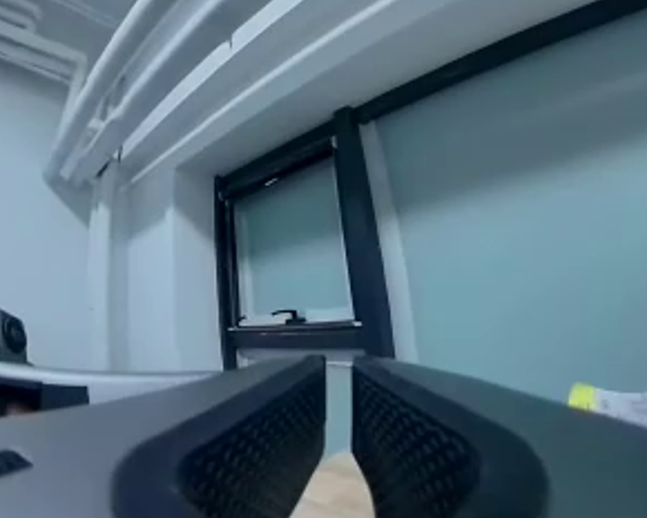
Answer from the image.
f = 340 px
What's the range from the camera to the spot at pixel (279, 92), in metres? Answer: ~1.15 meters.
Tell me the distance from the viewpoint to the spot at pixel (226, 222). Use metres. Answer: ~1.77 meters.
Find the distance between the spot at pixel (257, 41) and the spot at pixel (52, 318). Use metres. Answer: ~2.10 meters.
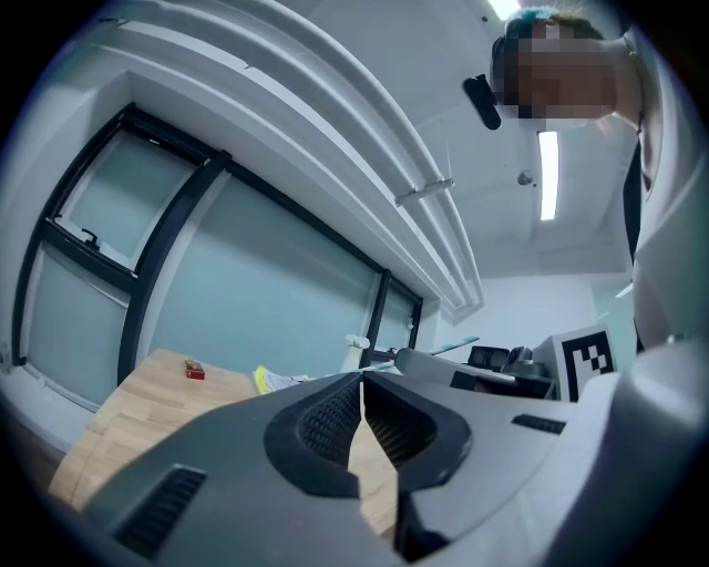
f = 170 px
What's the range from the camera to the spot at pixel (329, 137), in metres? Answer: ~0.78 meters.
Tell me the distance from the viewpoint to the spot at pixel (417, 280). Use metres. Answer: ~1.82 meters.
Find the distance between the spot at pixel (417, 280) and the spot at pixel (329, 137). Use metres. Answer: ~1.56 meters.
